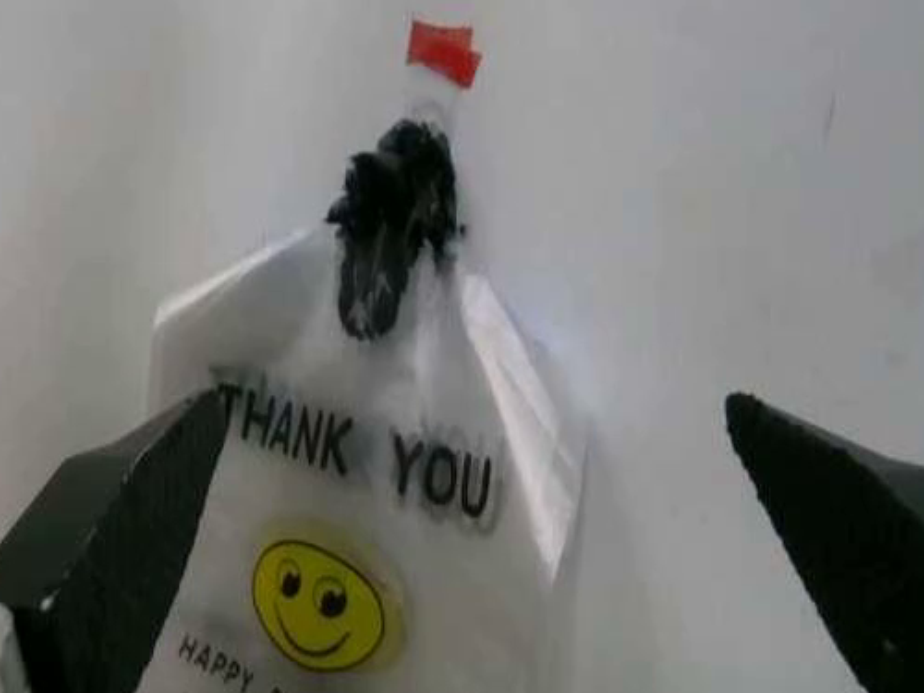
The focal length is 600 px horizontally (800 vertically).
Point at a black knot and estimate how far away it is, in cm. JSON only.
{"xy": [389, 222], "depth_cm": 40.8}
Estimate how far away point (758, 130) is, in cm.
37.0
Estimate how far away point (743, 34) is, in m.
0.375
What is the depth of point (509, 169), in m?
0.425
